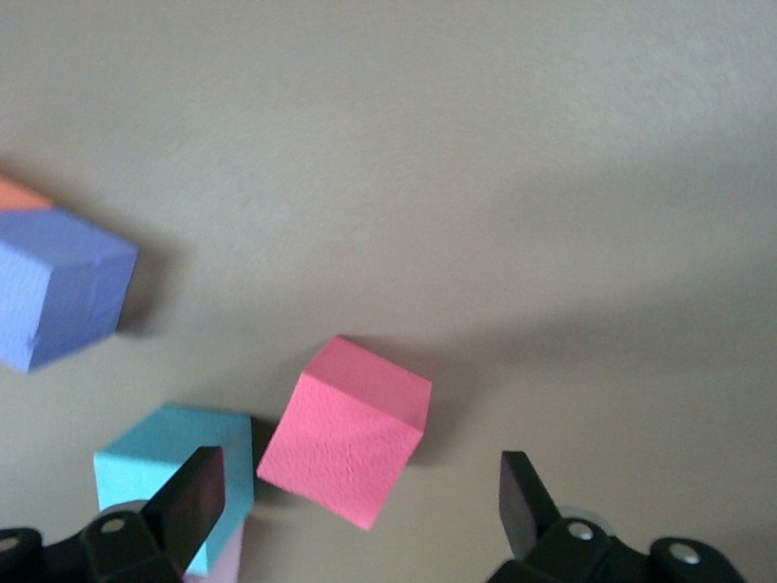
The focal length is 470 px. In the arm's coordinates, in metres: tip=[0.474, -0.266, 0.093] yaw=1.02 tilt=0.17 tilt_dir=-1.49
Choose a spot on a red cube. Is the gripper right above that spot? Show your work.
Red cube: at (346, 430)
Where the gripper would land: (381, 421)
Error right in the image ~ -0.016 m
Error up in the image ~ -0.005 m
Image right, in the arm's axes = (cos(yaw), sin(yaw)) = (cos(1.02), sin(1.02)) = (0.523, 0.852)
Image up, in the arm's axes = (-sin(yaw), cos(yaw)) = (-0.852, 0.523)
Move = error right * image right + error up * image up = -0.016 * (0.523, 0.852) + (-0.005) * (-0.852, 0.523) = (-0.004, -0.016) m
New position = tip + move = (0.474, -0.266) + (-0.004, -0.016) = (0.470, -0.282) m
Length of the move = sqrt((-0.004)**2 + (-0.016)**2) = 0.016 m
Lined up (within 0.02 m)? 0.016 < 0.02, so yes
